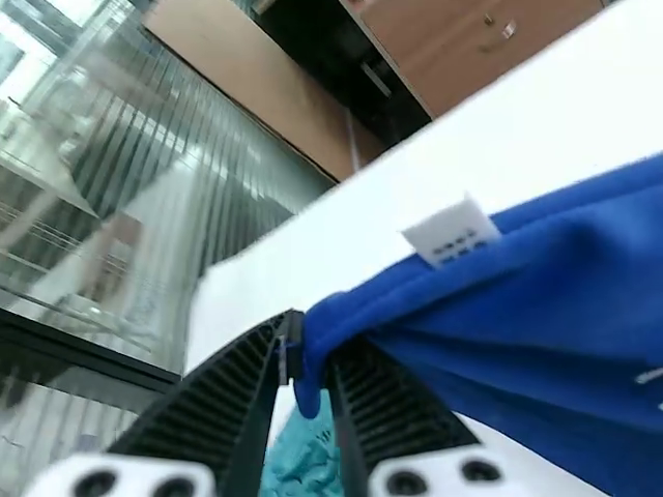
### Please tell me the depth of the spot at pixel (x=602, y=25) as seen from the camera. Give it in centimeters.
48.3 cm

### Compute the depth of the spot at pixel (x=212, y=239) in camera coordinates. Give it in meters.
0.968 m

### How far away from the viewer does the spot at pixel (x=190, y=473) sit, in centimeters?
7.2 cm

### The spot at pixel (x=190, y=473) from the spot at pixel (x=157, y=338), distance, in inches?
29.0 in

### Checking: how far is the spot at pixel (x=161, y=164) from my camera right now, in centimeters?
98.9 cm

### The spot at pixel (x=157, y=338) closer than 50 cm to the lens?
no

